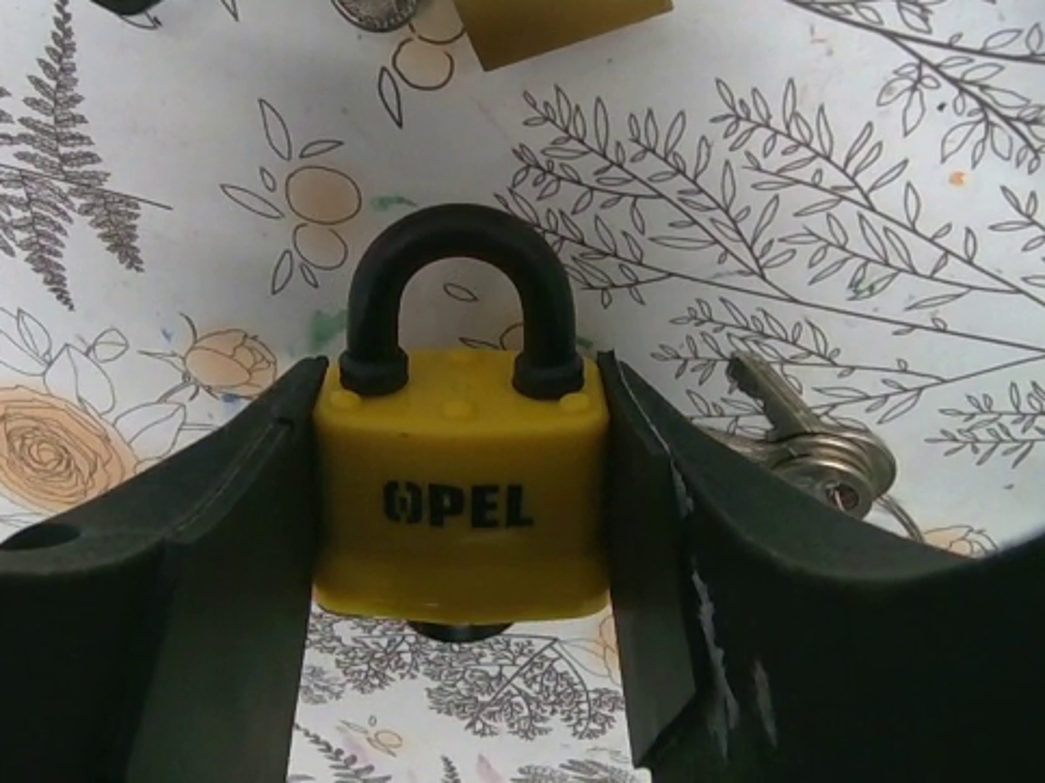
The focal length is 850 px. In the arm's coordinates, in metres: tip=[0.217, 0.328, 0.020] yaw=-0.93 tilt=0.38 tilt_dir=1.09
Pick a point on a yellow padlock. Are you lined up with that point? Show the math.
Yellow padlock: pixel (461, 457)
Where the gripper would land: (466, 382)
Offset right in the picture ≈ 0.004 m
Offset up in the picture ≈ 0.009 m (measured in the arm's xy plane; from this camera angle, the point appears below the landing spot)
Picture right, in the arm's axes = (cos(yaw), sin(yaw)) = (cos(-0.93), sin(-0.93)) = (0.598, -0.802)
Picture up, in the arm's axes = (-sin(yaw), cos(yaw)) = (0.802, 0.598)
Move = offset right * picture right + offset up * picture up = 0.004 * (0.598, -0.802) + 0.009 * (0.802, 0.598) = (0.010, 0.002) m
New position = tip + move = (0.217, 0.328) + (0.010, 0.002) = (0.227, 0.330) m
Distance to move = sqrt(0.010^2 + 0.002^2) = 0.010 m
Lined up (within 0.02 m)? 0.010 < 0.02, so yes
